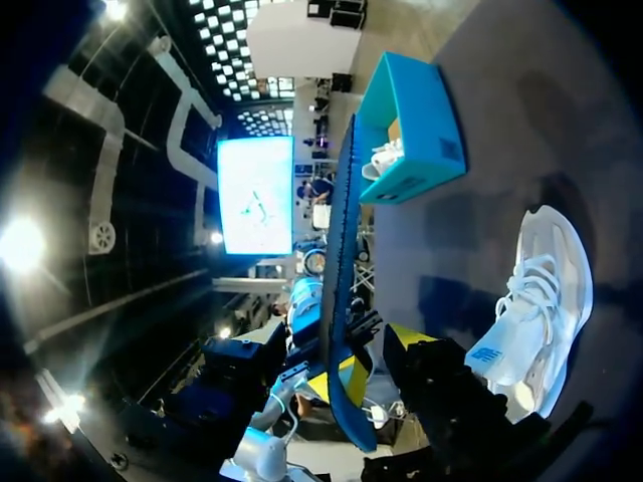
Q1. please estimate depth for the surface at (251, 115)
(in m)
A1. The surface at (251, 115) sits about 5.645 m away.

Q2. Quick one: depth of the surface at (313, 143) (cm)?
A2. About 600.4 cm from the camera.

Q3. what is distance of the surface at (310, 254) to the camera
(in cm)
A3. Close to 328.2 cm.

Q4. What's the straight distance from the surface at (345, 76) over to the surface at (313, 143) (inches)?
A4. Just about 93.7 in.

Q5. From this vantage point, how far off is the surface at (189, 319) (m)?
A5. About 4.706 m from the camera.

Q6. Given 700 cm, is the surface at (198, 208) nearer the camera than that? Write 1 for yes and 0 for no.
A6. 1

